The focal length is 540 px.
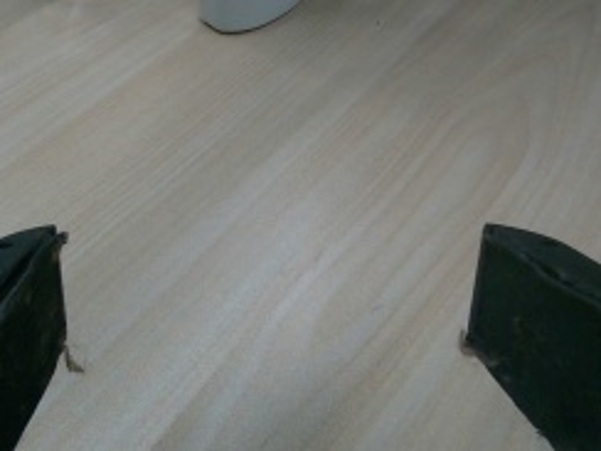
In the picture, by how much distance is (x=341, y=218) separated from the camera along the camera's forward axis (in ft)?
0.548

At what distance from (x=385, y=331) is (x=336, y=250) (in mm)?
28

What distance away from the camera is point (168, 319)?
0.462 feet

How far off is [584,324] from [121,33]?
0.212 meters

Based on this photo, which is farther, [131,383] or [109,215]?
[109,215]

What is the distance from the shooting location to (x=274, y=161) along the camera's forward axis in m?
0.181

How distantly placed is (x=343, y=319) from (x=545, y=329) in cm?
6.9

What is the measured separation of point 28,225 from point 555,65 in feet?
0.673

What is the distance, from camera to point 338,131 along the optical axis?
192mm

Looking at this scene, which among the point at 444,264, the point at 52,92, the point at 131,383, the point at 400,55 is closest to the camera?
the point at 131,383

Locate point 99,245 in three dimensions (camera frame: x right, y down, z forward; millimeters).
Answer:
(-61, 6, 155)

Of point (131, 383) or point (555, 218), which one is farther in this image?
point (555, 218)

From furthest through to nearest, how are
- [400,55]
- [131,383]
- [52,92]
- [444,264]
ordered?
[400,55]
[52,92]
[444,264]
[131,383]

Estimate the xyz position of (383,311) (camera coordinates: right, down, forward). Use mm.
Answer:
(21, 23, 148)

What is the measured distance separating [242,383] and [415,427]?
0.041 metres

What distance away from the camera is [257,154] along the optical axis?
183mm

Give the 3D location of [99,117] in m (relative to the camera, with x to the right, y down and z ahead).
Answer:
(-0.075, -0.041, 0.190)

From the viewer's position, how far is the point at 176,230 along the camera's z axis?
0.160m

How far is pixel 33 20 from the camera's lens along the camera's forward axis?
22.8cm

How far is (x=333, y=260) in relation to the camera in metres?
0.157

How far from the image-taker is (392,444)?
0.126m

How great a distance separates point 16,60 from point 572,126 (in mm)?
217

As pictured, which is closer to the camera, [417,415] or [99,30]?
[417,415]
